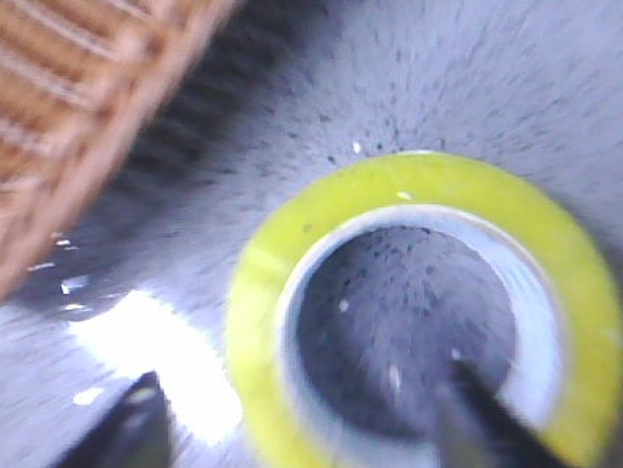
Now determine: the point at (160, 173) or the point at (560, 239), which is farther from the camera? point at (160, 173)
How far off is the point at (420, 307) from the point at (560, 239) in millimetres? 62
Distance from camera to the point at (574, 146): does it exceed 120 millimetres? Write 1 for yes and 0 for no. 1
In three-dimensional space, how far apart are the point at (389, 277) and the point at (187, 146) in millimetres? 85
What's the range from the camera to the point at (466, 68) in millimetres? 245
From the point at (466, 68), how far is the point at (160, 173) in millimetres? 113
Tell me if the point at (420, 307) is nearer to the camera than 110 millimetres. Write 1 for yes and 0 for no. 0
